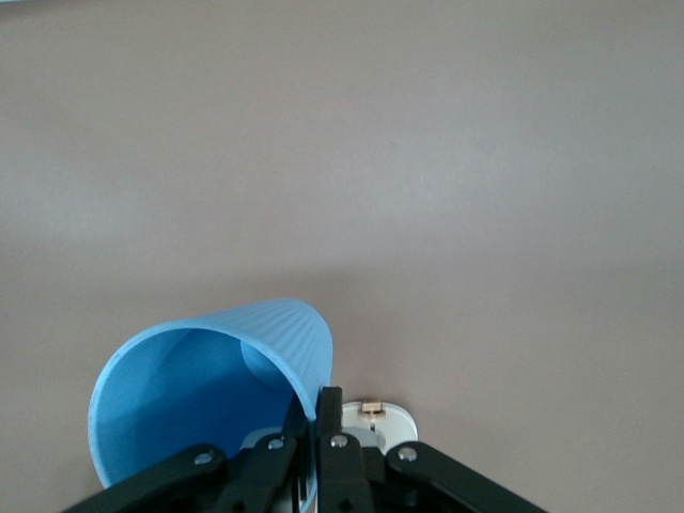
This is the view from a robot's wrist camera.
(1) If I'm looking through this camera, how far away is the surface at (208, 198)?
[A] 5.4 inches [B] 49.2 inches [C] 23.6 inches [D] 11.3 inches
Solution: C
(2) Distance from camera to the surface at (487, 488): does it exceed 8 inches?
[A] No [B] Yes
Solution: A
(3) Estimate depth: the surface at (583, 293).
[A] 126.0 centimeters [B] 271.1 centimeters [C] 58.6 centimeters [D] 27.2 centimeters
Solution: C
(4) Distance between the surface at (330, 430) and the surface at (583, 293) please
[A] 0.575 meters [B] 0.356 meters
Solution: A
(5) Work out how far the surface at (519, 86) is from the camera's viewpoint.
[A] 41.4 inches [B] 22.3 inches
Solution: B
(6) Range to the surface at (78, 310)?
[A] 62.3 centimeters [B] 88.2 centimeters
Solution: A
